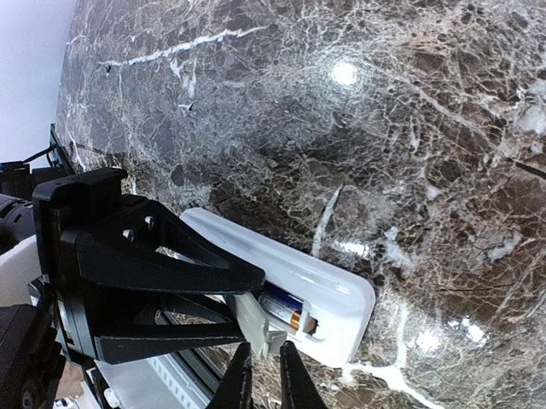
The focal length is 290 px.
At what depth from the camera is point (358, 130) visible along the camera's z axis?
11.9 centimetres

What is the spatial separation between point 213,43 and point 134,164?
140 millimetres

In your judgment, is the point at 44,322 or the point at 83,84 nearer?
the point at 44,322

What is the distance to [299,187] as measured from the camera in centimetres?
14.3

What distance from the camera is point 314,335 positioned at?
12.7cm

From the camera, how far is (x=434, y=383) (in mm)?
107

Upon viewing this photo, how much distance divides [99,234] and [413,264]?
0.130 metres

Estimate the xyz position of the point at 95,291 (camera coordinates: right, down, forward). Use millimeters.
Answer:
(-78, 40, 115)

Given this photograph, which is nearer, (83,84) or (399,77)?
(399,77)

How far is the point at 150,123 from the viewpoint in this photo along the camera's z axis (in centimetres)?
22.5

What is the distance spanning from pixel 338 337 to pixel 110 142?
0.294 metres

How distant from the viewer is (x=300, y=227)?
0.146 meters

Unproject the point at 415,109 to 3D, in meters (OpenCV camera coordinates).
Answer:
(0.060, -0.038, 0.102)

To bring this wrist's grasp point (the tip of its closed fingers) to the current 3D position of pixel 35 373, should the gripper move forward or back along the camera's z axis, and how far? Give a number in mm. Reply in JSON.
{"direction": "back", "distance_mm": 27}

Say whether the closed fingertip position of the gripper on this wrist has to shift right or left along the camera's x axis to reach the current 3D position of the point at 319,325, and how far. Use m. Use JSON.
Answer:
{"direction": "right", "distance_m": 0.024}

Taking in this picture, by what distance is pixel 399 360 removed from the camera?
4.65 inches

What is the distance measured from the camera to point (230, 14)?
15.5cm

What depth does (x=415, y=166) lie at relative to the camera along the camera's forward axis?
0.106 metres

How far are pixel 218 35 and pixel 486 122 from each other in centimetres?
15.7

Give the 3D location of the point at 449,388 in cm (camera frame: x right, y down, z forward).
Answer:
(8.8, 8.8, 10.2)

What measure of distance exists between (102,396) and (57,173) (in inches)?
23.14

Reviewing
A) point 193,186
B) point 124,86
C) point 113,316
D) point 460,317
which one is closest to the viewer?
point 460,317

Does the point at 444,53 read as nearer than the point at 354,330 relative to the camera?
Yes

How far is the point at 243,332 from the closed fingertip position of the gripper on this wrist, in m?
0.034

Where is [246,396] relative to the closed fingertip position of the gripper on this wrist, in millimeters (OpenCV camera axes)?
(-5, 1, -25)

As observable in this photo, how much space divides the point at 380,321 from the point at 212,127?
0.146 meters

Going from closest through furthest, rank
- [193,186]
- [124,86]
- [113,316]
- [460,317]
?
1. [460,317]
2. [113,316]
3. [193,186]
4. [124,86]
